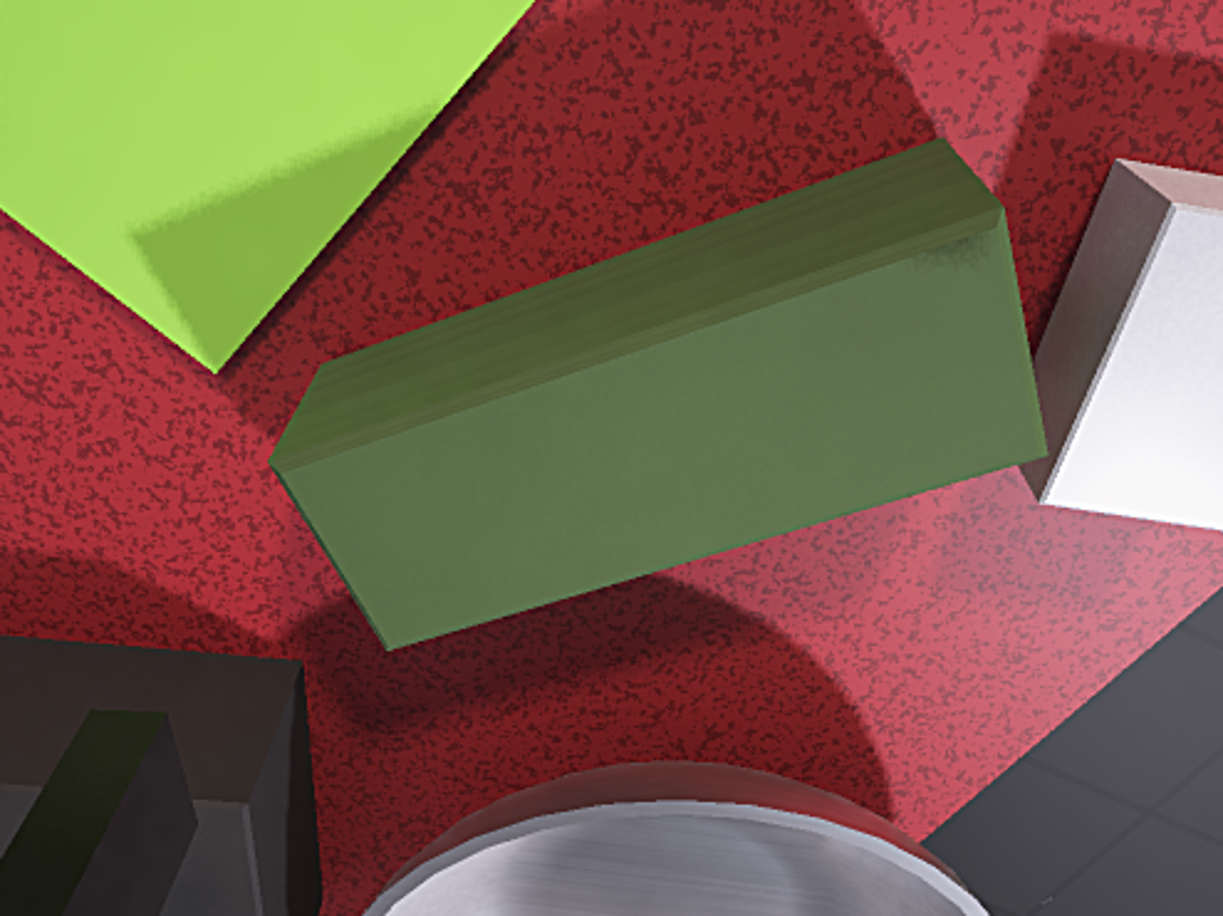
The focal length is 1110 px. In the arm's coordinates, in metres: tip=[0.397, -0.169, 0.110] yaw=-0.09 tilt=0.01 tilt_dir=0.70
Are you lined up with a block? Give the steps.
Block: pixel (674, 402)
Where the gripper would land: (728, 498)
Offset right in the image ≈ -0.008 m
Offset up in the image ≈ 0.013 m
Image right, in the arm's axes = (cos(yaw), sin(yaw)) = (cos(-0.09), sin(-0.09)) = (0.996, -0.090)
Image up, in the arm's axes = (-sin(yaw), cos(yaw)) = (0.090, 0.996)
Move = offset right · image right + offset up · image up = -0.008 · (0.996, -0.090) + 0.013 · (0.090, 0.996) = (-0.007, 0.014) m
New position = tip + move = (0.397, -0.169) + (-0.007, 0.014) = (0.390, -0.155) m
Distance to move = √((-0.007)² + 0.014²) = 0.016 m
Lined up (within 0.02 m)? 0.016 < 0.02, so yes
